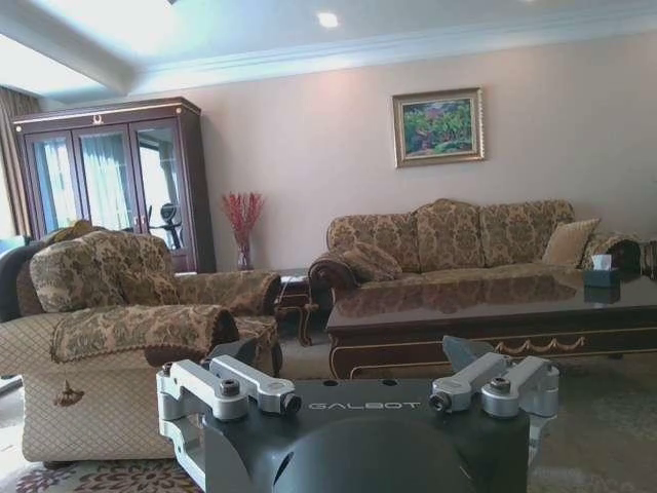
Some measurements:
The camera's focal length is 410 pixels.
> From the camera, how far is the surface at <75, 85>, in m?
It's roughly 3.45 meters from the lens.
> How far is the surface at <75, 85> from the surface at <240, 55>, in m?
Somewhere around 1.44 meters.
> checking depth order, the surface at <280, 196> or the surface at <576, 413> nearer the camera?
It looks like the surface at <576, 413> is nearer.
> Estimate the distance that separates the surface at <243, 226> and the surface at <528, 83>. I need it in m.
About 2.81 meters, straight-line.
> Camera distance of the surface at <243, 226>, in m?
3.66 meters, roughly.
